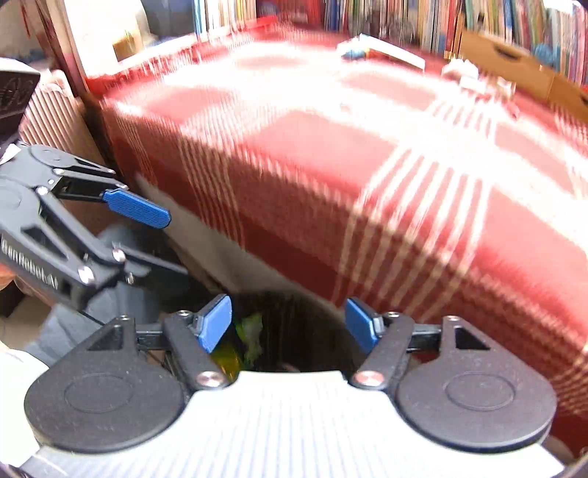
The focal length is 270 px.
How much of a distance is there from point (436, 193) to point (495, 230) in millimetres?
52

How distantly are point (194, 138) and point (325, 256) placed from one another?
173 millimetres

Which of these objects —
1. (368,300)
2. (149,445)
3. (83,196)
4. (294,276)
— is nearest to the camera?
(149,445)

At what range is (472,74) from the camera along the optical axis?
31.5 cm

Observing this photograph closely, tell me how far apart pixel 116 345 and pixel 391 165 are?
0.20 m

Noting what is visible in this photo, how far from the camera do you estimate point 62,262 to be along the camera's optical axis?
3.39 inches

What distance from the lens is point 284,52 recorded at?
427mm

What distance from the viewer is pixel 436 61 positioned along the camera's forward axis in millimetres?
412

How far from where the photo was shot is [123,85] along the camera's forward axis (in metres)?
0.39

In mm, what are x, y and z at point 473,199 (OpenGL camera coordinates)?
(135, 25, -169)

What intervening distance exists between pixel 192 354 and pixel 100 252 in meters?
0.08

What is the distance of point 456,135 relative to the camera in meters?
0.23

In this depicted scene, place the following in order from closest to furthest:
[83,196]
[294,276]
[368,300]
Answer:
1. [83,196]
2. [368,300]
3. [294,276]

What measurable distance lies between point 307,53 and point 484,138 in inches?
13.46

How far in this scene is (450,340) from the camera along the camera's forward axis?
6.4cm

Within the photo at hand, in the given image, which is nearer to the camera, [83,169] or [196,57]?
[83,169]

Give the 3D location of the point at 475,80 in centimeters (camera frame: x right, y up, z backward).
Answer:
(29.9, 24.7, -31.5)

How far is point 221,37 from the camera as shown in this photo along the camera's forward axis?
0.49 metres

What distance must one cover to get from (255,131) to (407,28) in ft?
1.97

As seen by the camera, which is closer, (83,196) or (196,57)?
(83,196)

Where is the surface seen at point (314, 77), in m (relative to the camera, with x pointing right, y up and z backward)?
(0.031, 0.210, -0.325)

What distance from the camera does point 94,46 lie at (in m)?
0.46

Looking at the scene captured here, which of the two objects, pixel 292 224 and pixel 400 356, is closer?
pixel 400 356
